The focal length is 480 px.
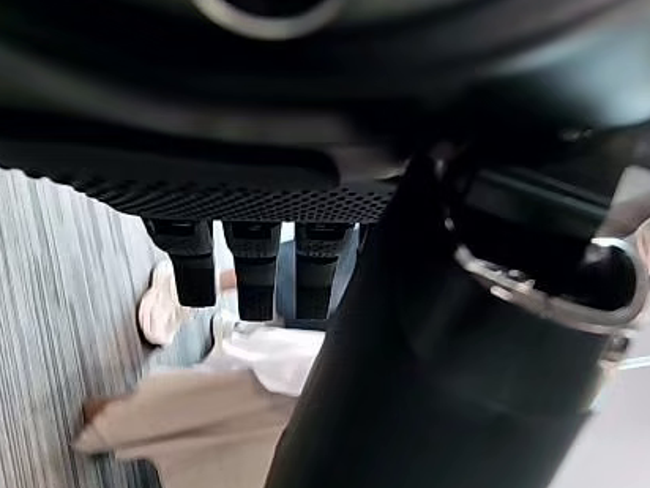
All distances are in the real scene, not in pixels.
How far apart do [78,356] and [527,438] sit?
100.1cm

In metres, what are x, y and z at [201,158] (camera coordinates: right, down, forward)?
(-0.019, -0.013, 0.076)

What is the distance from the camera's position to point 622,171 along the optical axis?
7.0 centimetres

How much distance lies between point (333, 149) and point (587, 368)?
0.151ft

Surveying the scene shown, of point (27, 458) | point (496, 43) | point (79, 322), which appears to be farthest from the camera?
point (79, 322)

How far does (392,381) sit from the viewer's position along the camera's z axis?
0.066 metres

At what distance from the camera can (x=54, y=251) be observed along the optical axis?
3.028 ft

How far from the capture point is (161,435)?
2.675 ft

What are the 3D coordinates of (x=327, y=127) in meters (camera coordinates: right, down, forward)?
(0.000, -0.015, 0.068)

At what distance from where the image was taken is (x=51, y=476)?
76.2cm

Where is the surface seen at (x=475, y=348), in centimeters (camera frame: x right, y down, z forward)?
(2.0, 1.4, 6.2)

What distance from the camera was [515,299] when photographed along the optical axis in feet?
0.205

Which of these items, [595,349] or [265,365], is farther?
[265,365]

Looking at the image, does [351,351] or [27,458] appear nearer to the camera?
[351,351]

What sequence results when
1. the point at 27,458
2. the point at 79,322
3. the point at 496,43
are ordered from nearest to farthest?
the point at 496,43 < the point at 27,458 < the point at 79,322

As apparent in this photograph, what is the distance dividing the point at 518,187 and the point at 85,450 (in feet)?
3.269

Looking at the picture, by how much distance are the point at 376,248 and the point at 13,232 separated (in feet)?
3.140

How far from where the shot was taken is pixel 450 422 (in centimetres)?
6.4

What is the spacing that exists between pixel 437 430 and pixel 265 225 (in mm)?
88

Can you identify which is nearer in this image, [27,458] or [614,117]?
[614,117]

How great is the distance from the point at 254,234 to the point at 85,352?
93.2 centimetres

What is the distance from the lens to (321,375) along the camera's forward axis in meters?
0.076

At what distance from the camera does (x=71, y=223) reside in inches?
39.06
